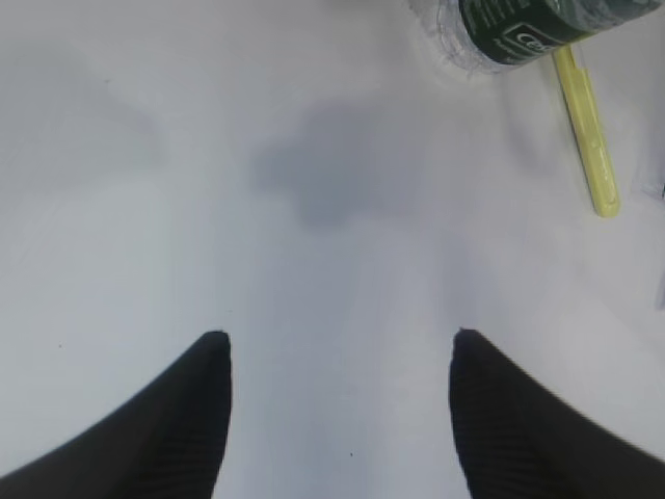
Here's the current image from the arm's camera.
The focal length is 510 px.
Input: How much left-right adjustment before the fingers are lined up with the slim yellow knife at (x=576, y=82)?
Options: right 0.134 m | left 0.134 m
Output: right 0.134 m
Input: Going 0.26 m along the direction the fingers point: short of the slim yellow knife still?
Options: No | Yes
Output: No
